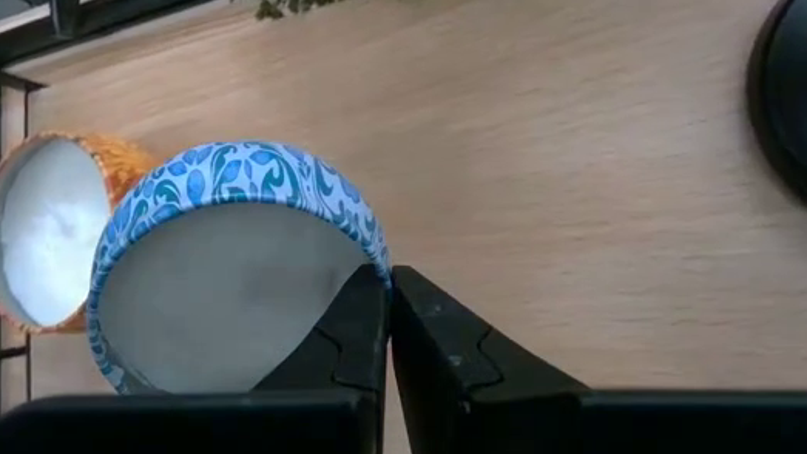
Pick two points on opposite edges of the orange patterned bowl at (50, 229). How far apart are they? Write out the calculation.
Real span ~ 5.8 cm
Edge pixels: (6, 318), (90, 134)
Span in pixels = sqrt((90 - 6)**2 + (318 - 134)**2) = 202 px
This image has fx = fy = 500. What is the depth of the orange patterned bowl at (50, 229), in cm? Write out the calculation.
Distance from the camera = focal length * real span / span in pixels = 500 * 5.8 / 202 = 14.4 cm
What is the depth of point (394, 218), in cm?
14.0
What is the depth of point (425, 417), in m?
0.075
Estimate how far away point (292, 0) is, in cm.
15.3
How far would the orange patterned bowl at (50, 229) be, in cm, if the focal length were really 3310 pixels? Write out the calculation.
Distance from the camera = focal length * real span / span in pixels = 3310 * 5.8 / 202 = 95.0 cm
